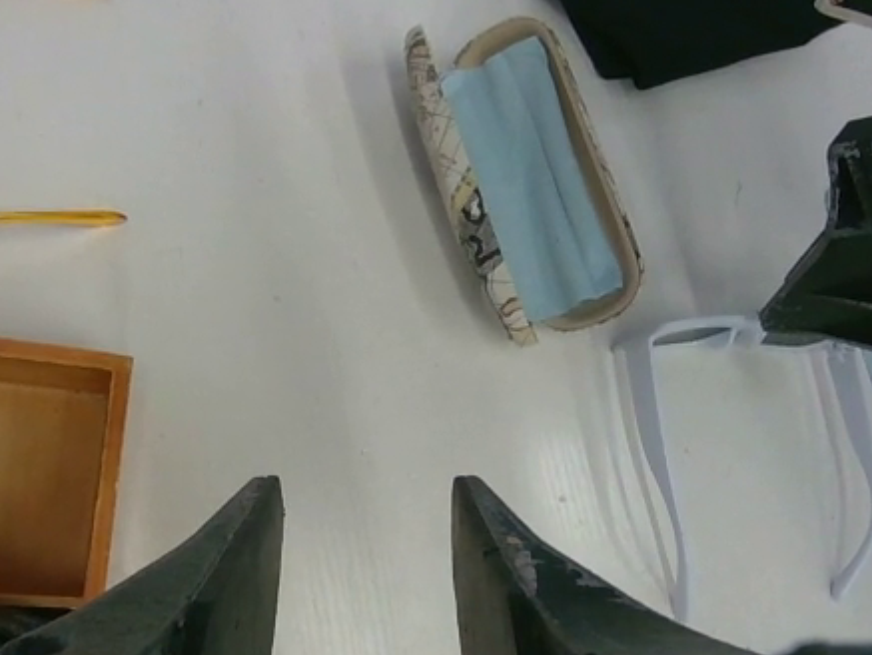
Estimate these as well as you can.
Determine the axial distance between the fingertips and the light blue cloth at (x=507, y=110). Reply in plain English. In the pointing direction, the distance still to close between the jaws and the light blue cloth at (x=507, y=110) is 28.1 cm.
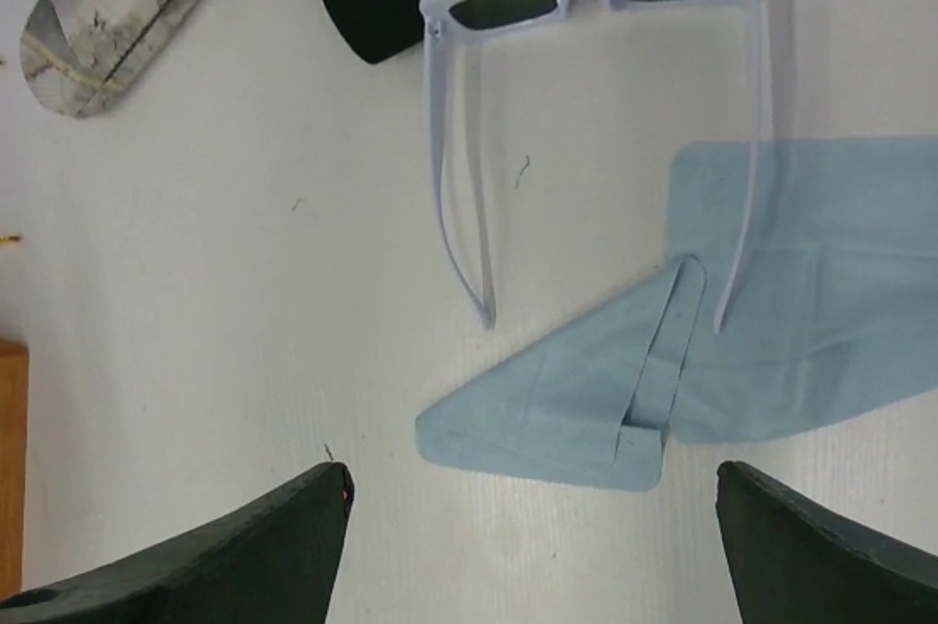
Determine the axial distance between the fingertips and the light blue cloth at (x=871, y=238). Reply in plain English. In the pointing direction, the distance still to close between the jaws and the light blue cloth at (x=871, y=238) is 15.1 cm.
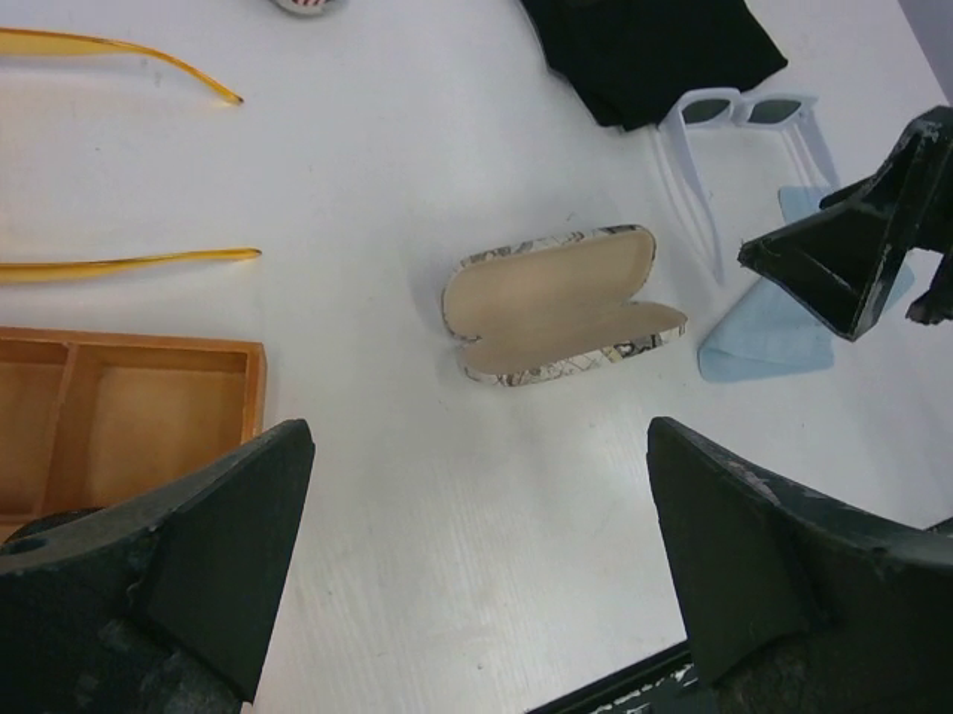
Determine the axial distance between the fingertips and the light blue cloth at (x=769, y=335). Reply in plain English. In the pointing direction, the distance still to close between the jaws and the light blue cloth at (x=769, y=335) is 22.6 cm.
